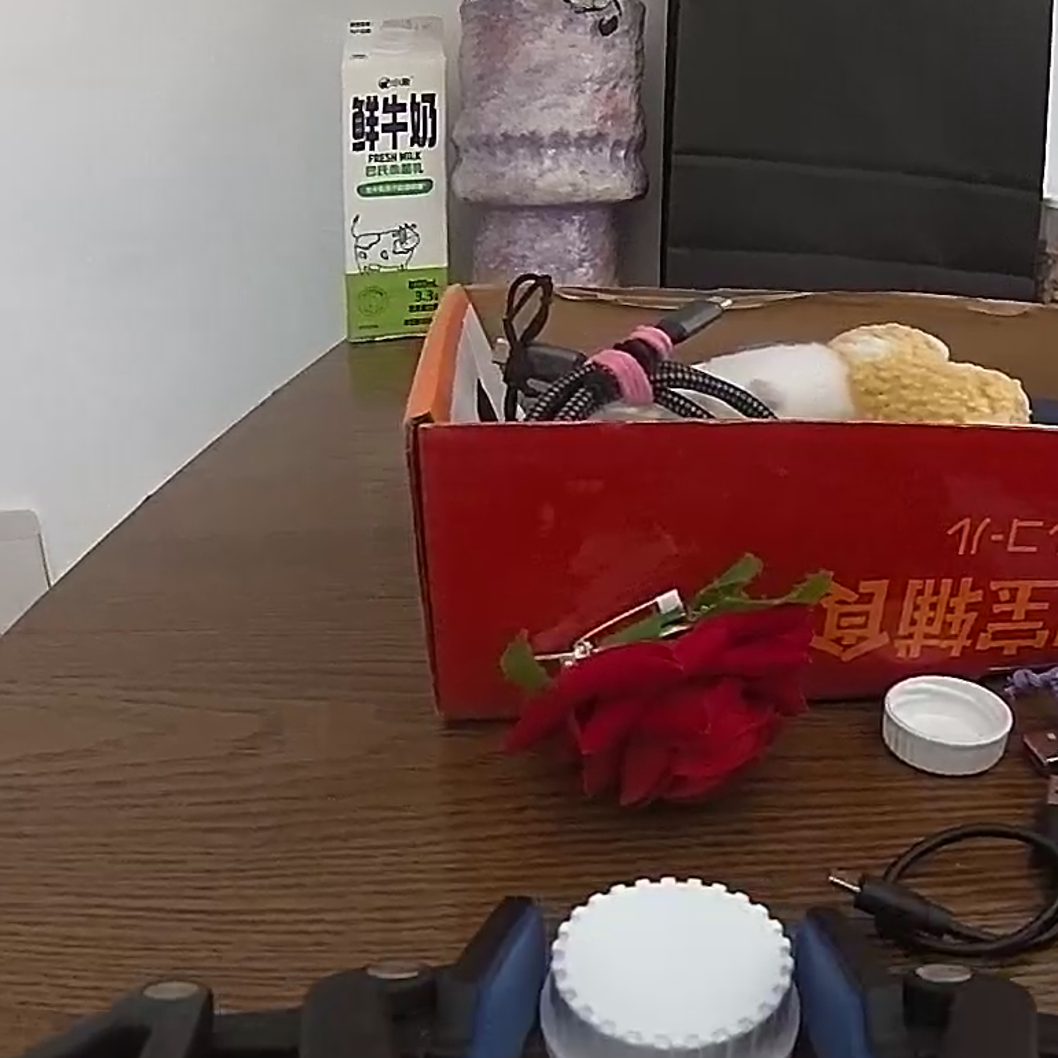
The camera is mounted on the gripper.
In a pixel editor, which arrow, left or right, would you hold to drag a marker placed on the small white cap at 936,722 over to the white ridged cap at 668,990?
left
Name the side of the small white cap at 936,722 where the white ridged cap at 668,990 isn't, left or right.
right
Seen through the back of a slide of this image, which side holds the black paper bag at 852,54, right or left?
left
Imagine wiping the image blank with a sideways stroke beginning at the right border. Does the black paper bag at 852,54 vanish ahead of the centre point?
yes
